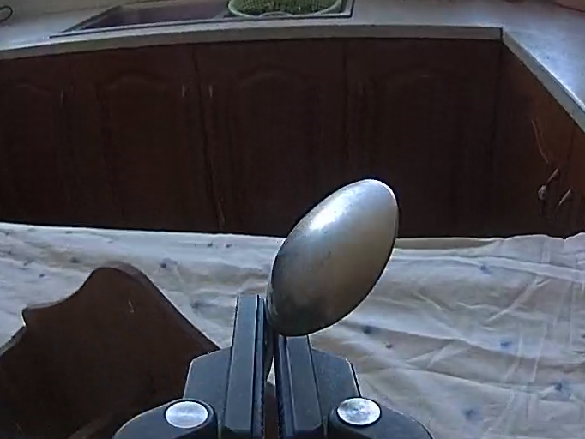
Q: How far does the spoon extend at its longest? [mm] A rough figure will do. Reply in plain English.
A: 38 mm end to end.
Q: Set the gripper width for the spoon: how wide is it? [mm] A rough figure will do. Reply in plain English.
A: 20 mm, roughly.
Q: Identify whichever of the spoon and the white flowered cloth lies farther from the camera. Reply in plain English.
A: The white flowered cloth, it's more distant.
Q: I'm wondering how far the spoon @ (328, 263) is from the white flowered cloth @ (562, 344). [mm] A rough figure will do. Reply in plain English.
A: About 337 mm, straight-line.
